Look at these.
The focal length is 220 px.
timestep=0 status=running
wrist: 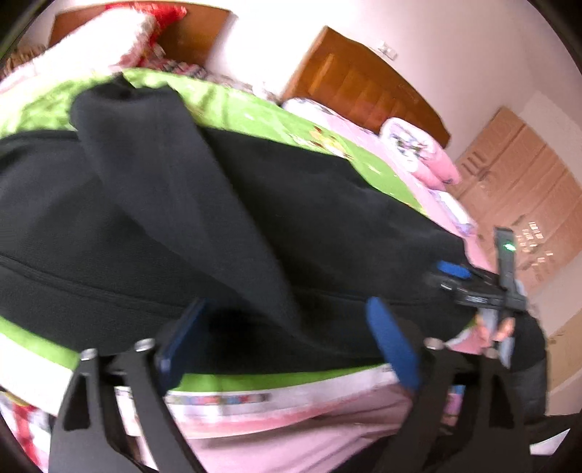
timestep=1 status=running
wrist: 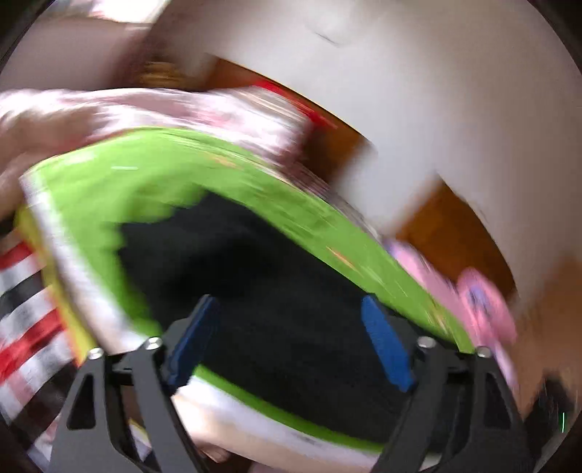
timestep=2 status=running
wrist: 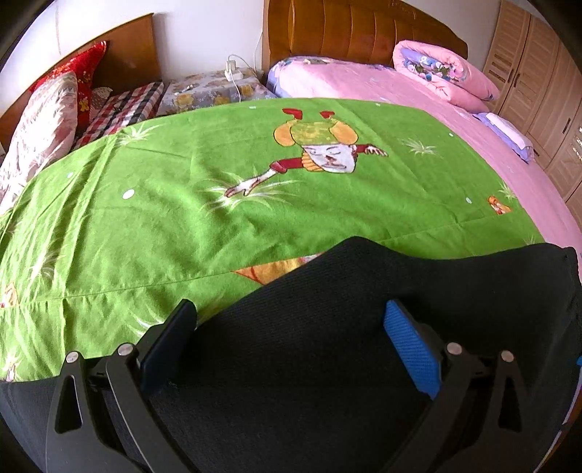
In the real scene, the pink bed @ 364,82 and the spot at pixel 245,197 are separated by 87.1 centimeters, point to point.
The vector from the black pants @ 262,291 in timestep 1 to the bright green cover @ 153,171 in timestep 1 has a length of 22.7 centimeters.
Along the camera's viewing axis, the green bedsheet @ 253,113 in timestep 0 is 40.3 centimeters out.
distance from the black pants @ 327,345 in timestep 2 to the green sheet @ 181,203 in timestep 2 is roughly 14.3 centimeters
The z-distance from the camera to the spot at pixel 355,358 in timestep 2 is 9.7 centimeters.
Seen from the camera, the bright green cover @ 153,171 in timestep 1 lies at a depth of 26.7 centimeters.
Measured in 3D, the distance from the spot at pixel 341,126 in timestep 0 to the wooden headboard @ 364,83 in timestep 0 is 60.6 centimeters.
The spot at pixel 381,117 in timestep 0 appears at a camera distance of 154.4 centimeters.
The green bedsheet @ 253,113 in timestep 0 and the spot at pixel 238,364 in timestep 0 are 44.0 centimeters apart.
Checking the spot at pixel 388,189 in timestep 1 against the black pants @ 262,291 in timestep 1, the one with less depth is the black pants @ 262,291 in timestep 1.
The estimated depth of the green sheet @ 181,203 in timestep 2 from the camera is 16.0 centimeters.
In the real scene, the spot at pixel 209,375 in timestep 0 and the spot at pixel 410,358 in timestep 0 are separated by 10.9 centimeters, point to point.
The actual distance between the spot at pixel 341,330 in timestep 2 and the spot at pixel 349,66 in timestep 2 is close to 122.7 centimeters.
